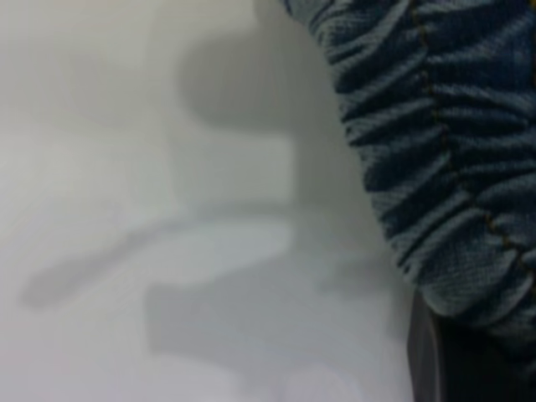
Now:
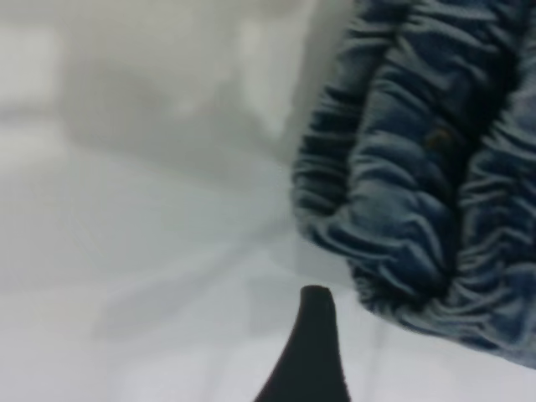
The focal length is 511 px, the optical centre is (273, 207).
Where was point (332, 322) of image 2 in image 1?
on the gripper
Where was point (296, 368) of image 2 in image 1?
on the gripper
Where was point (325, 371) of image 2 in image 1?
on the gripper
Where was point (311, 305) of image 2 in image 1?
on the gripper
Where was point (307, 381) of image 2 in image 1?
on the gripper
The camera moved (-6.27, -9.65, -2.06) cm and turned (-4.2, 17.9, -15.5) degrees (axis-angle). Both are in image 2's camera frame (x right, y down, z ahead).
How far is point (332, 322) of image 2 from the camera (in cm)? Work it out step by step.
Same point in image 1: it moves with the camera, so can't triangulate
Estimated depth ≈ 10.6 cm
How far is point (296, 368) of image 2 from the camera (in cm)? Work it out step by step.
Same point in image 1: it moves with the camera, so can't triangulate
Estimated depth ≈ 9.0 cm
